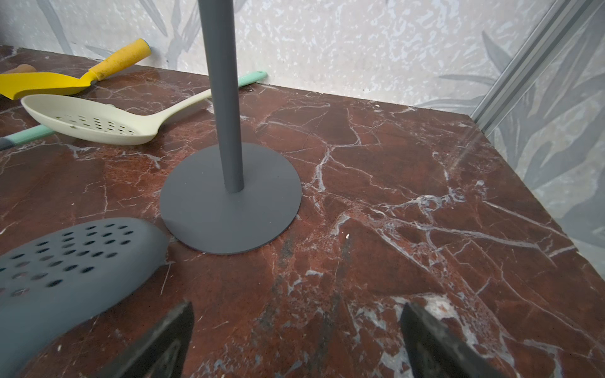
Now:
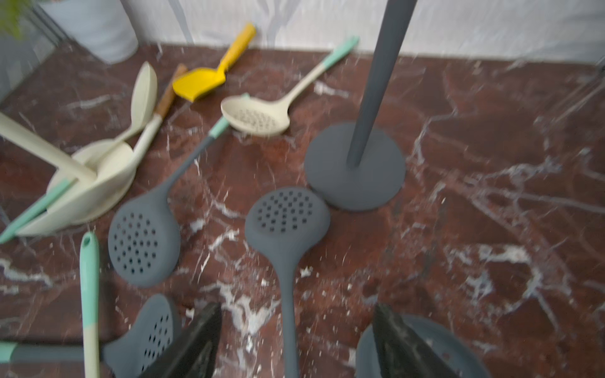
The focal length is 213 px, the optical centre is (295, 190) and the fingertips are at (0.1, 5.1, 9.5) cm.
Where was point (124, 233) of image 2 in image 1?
out of view
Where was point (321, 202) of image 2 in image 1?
[157, 240]
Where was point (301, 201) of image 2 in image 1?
[114, 237]
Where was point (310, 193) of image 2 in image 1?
[145, 226]
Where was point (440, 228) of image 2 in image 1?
[342, 275]
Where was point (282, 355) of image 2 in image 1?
out of view
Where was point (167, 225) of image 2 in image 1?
out of view
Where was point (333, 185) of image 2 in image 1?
[198, 216]
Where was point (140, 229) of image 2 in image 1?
out of view
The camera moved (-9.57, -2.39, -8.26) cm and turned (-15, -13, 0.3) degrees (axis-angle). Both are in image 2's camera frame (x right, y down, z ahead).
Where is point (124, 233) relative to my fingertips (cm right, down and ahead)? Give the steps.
Same point in image 1: out of view, so can't triangulate
Depth by eye: about 25.8 cm
Right of the camera: about -20.7 cm
Down from the camera: about 4.9 cm
From the fingertips = (right, down, depth) - fingertips = (-20.7, 4.9, 25.8) - (0.1, 5.1, 9.5) = (-20.8, -0.2, 16.3) cm
Is that point where the fingertips would close? no
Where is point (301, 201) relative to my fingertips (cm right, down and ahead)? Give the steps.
Same point in image 1: (114, 237)
Lens distortion: small
Without the rotation = (114, 237) rotated by (15, 13, -0.3) degrees = (188, 178)
Disparity in x = 188 - 301 = -113 px
Pixels from centre = 188 - 295 = -107 px
Depth = (focal length * move right - pixels from centre * move ahead) / disparity = (213 * (-9.57) - (-107) * (-8.26)) / (-113) = (-2038.41 - 883.82) / (-113) = -2922.23 / (-113) = 25.9 cm
Right of the camera = (x - centre x) * depth / focal length = (301 - 295) * 25.9 / 213 = 0.7 cm
Down from the camera = (y - centre y) * depth / focal length = (201 - 190) * 25.9 / 213 = 1.3 cm
From the fingertips = (right, down, depth) - fingertips = (0.7, 1.3, 25.9) - (0.1, 5.1, 9.5) = (0.6, -3.8, 16.4) cm
Is that point where the fingertips would close? no
